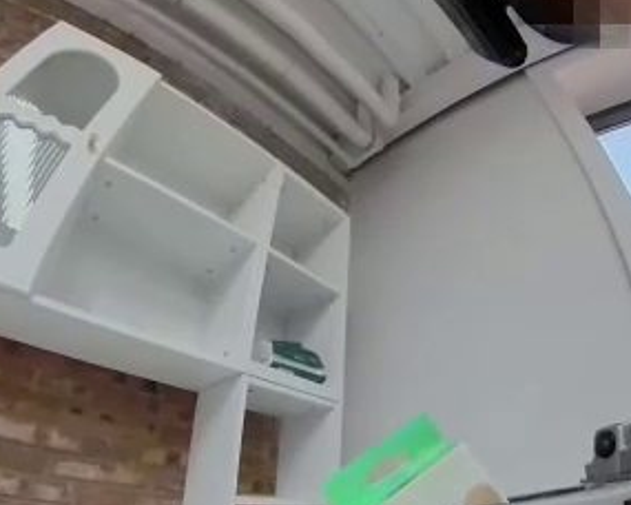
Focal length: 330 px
**Next, the distance between the point at <381, 198> and the point at <191, 410>. Answer in feet.**
4.4 feet

**which one is more distant the point at <503, 184> or the point at <441, 193>**
the point at <441, 193>

**Checking: how far is the point at <381, 198> from my camera right now? Answer in feet.**
5.8 feet

**Is it the point at <191, 410> or the point at <514, 98> that's closer to the camera?**
the point at <191, 410>

**Need to know if the point at <559, 222> is further from the camera than the point at <514, 89>. Write 1 for yes and 0 for no.**
0

**how far is it the point at <514, 89> to the point at <441, 193>
Answer in feet.**
2.3 feet

**How far from the point at <559, 222> is the point at <503, 184>? Answer in feet.**
1.0 feet

